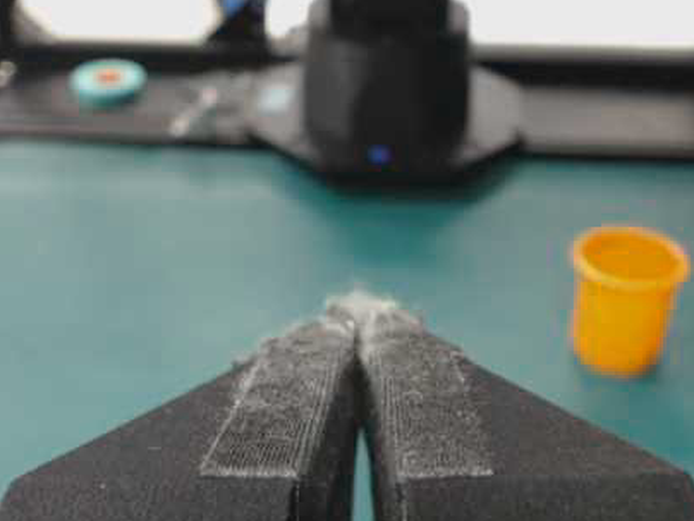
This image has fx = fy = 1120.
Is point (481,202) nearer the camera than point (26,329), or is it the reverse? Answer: Point (26,329)
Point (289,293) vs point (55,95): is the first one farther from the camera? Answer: No
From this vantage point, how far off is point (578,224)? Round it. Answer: 0.76 metres
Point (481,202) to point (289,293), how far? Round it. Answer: 0.18 metres
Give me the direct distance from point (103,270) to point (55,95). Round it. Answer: 0.29 metres
